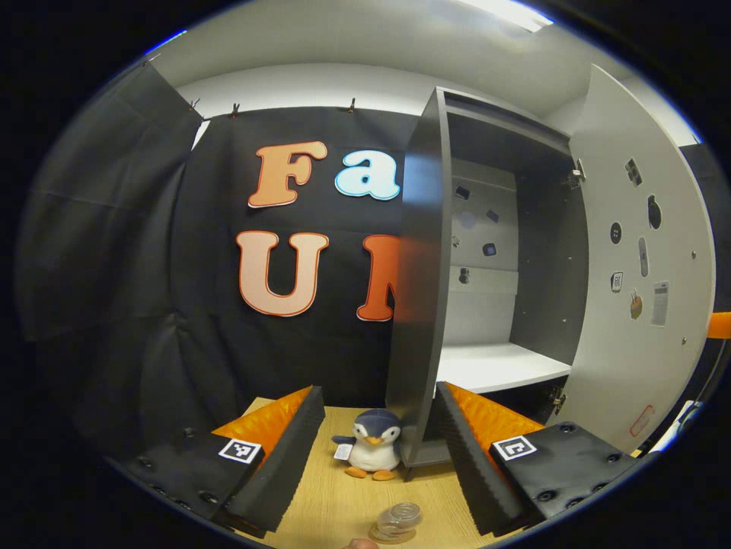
Which sits in front relative to the camera, the point at (x=438, y=236) or the point at (x=326, y=299)?
1. the point at (x=326, y=299)
2. the point at (x=438, y=236)
2.

Which sits in front relative to the camera, the point at (x=413, y=451) or the point at (x=561, y=198)?
1. the point at (x=413, y=451)
2. the point at (x=561, y=198)
1.

Which sits in front relative to the camera, the point at (x=528, y=254) or the point at (x=538, y=143)?
1. the point at (x=538, y=143)
2. the point at (x=528, y=254)
1.

From the camera, how far is the point at (x=428, y=248)?
1. 38 centimeters
2. 77 centimeters
1.

